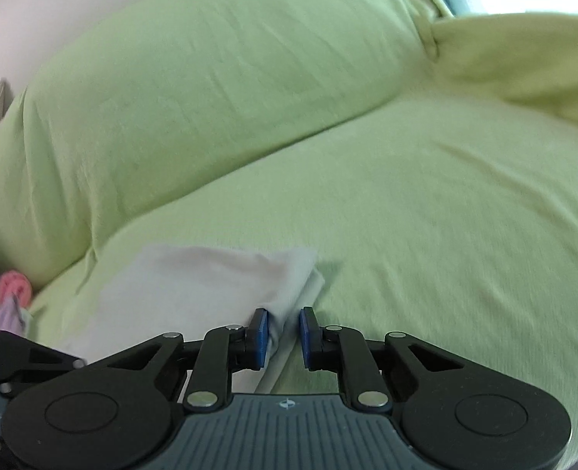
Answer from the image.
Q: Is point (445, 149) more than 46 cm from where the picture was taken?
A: Nope
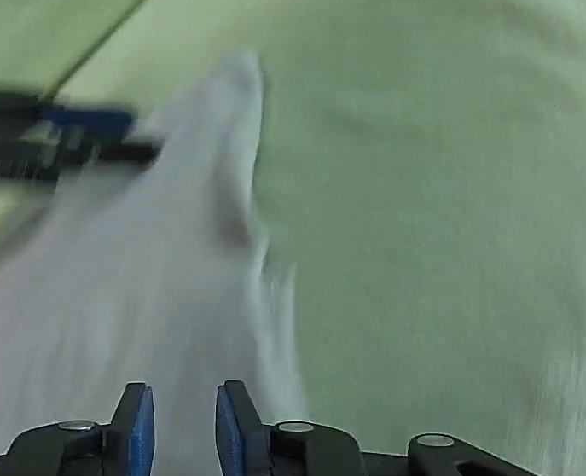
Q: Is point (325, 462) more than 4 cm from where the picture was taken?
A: Yep
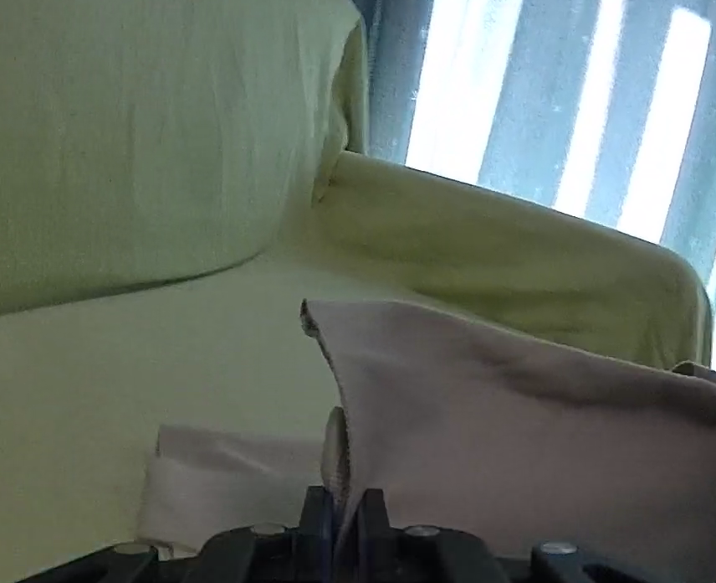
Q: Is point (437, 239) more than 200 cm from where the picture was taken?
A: Nope
